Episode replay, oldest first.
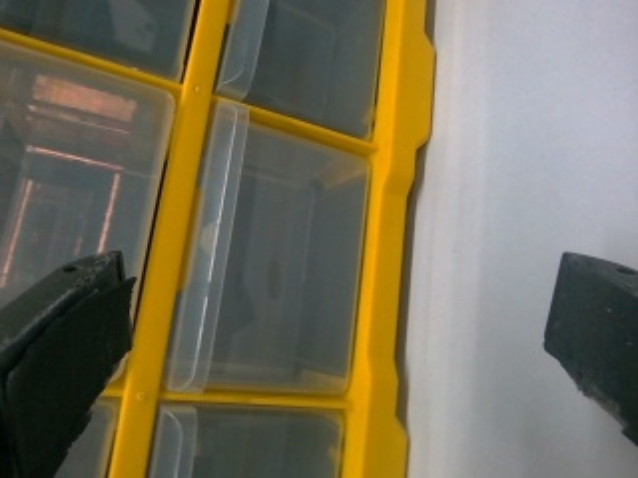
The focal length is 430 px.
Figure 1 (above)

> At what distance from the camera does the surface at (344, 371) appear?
19.5 cm
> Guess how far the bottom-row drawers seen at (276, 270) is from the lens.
18.7 cm
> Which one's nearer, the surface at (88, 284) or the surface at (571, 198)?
The surface at (88, 284)
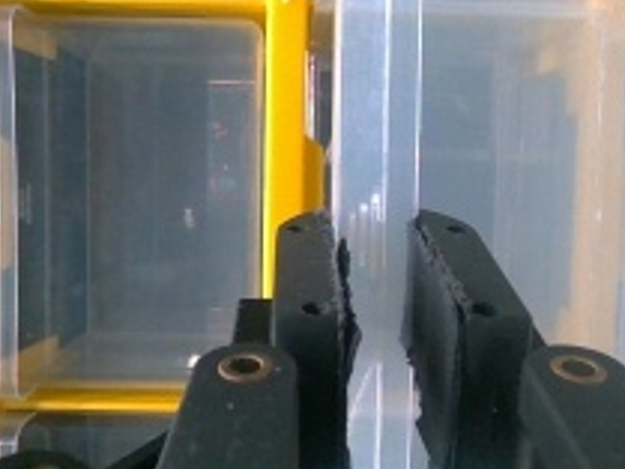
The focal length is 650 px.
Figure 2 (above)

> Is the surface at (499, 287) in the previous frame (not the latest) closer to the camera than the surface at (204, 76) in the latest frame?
Yep
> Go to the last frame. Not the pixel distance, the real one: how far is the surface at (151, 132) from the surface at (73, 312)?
6.3 cm
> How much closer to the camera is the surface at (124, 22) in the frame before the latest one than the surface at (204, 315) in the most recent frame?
4.0 cm
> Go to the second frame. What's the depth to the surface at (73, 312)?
21.0 cm
